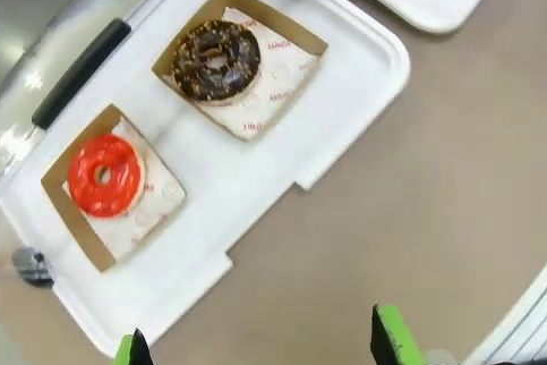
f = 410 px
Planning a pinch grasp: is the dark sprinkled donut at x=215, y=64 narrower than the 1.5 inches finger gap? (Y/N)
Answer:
N
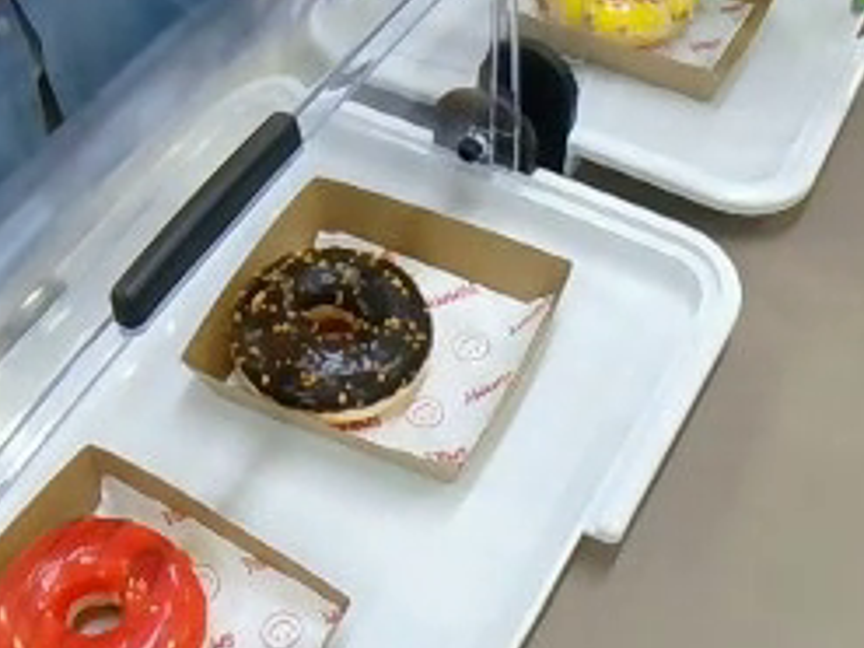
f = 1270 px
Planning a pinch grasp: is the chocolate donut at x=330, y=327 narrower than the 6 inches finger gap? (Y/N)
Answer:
Y
